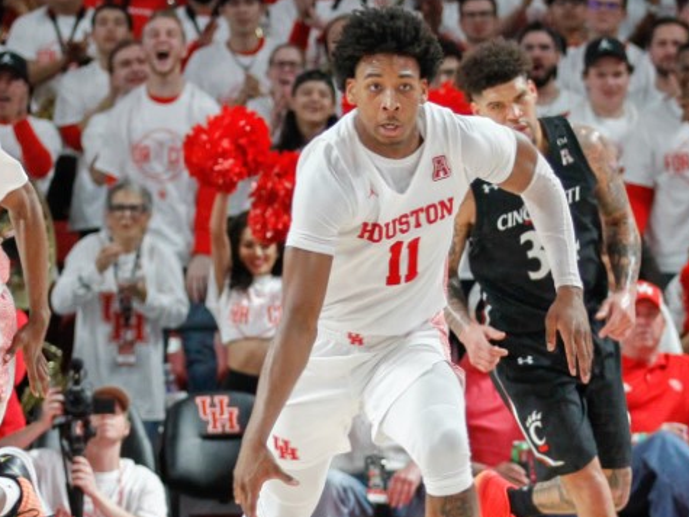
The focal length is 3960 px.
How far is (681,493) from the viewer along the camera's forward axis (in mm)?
20403

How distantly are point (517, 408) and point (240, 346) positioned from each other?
6.15m

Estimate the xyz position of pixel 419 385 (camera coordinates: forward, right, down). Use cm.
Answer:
(1325, 25, 42)

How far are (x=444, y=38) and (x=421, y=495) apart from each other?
4.34m

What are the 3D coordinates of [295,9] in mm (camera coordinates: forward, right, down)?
(27122, -337, -1702)

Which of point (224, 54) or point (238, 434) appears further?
point (224, 54)

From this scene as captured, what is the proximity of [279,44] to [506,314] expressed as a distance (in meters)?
10.5

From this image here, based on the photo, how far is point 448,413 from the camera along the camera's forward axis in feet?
43.4

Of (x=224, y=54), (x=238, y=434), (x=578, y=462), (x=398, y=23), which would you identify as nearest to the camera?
(x=398, y=23)

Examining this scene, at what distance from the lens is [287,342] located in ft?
38.7

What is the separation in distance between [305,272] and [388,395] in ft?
4.19

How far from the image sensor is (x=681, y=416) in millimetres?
21627

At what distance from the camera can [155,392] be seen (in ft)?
73.7

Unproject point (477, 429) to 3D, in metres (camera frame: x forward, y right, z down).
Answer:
(21.46, 0.72, 0.92)

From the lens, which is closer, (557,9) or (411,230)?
(411,230)

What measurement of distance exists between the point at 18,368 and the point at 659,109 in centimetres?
517

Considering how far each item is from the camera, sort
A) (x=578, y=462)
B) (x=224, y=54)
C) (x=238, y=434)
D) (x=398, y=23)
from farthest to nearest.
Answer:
(x=224, y=54) → (x=238, y=434) → (x=578, y=462) → (x=398, y=23)

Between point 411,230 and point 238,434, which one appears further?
point 238,434

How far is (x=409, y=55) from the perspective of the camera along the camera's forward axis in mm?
12996

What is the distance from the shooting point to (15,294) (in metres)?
20.7

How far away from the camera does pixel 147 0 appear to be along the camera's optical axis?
27.4 meters

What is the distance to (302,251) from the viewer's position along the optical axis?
39.9 ft

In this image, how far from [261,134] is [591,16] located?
16.7 feet
